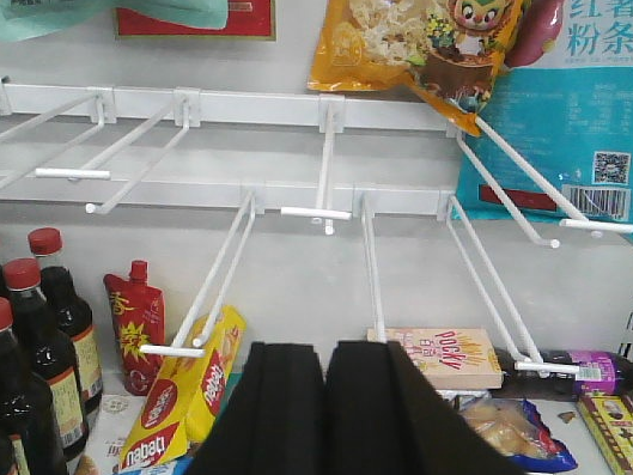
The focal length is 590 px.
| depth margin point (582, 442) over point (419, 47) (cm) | 17.2 |
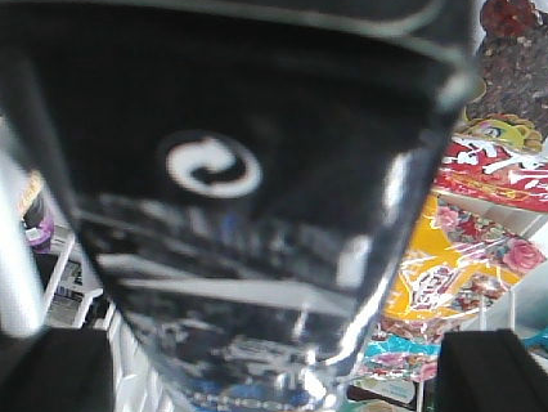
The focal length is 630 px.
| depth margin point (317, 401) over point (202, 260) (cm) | 3.6 |
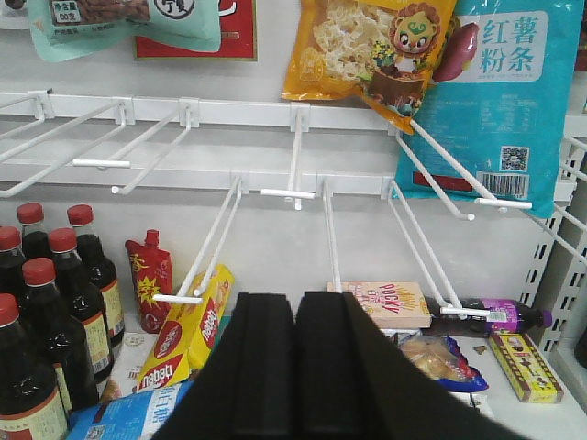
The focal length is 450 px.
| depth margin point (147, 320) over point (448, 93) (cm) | 20.0 |
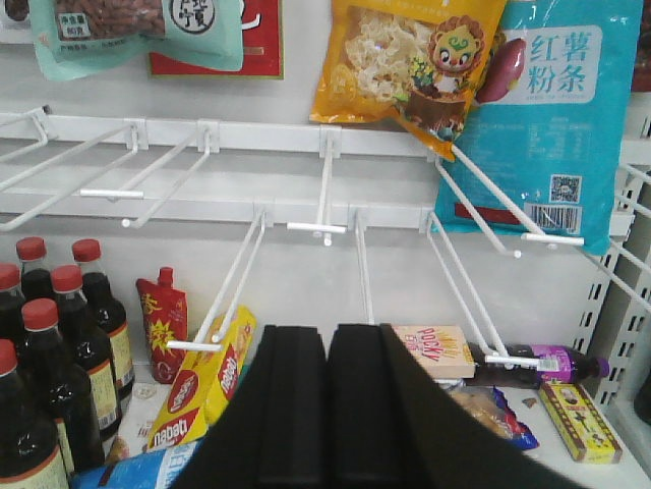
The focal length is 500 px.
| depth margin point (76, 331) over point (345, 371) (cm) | 46.8 |
